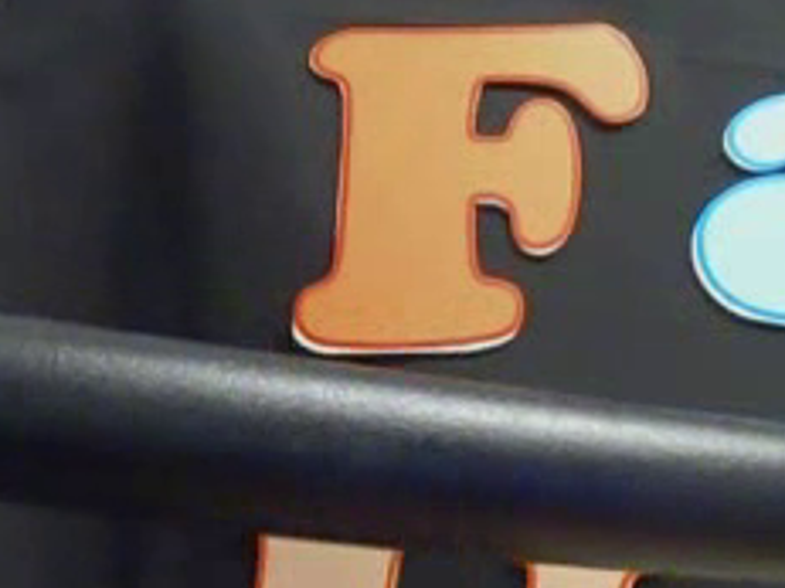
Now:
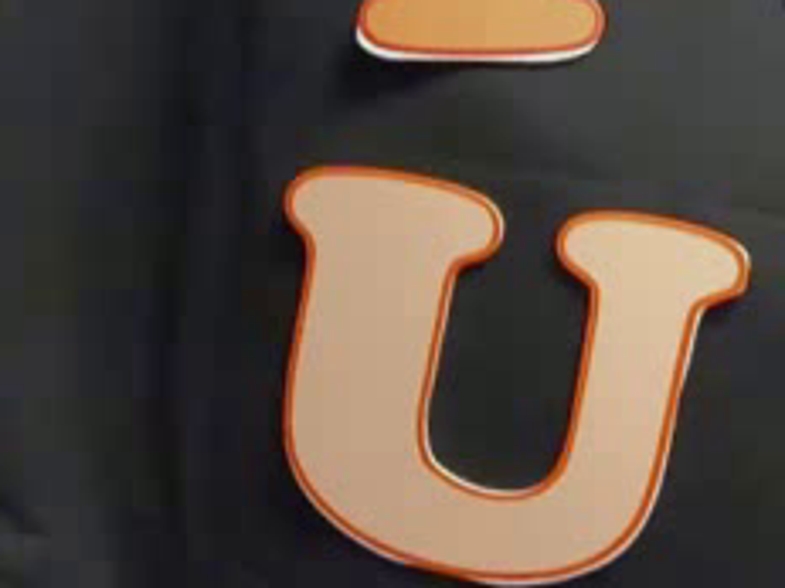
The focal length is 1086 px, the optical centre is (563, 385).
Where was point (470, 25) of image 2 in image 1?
[398, 318]
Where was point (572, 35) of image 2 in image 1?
[495, 324]
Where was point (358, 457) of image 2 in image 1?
out of view
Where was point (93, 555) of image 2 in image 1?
out of view
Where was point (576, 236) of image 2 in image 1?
hidden
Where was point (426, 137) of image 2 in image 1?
hidden
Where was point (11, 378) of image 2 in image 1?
out of view
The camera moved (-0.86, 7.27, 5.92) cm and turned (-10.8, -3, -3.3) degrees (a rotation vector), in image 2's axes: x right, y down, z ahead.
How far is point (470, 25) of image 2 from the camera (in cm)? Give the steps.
In image 1: (398, 318)
Lens distortion: too large to triangulate
Estimated depth ≈ 78.4 cm
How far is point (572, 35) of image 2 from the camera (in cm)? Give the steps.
In image 1: (495, 324)
Lens distortion: too large to triangulate
Estimated depth ≈ 78.3 cm
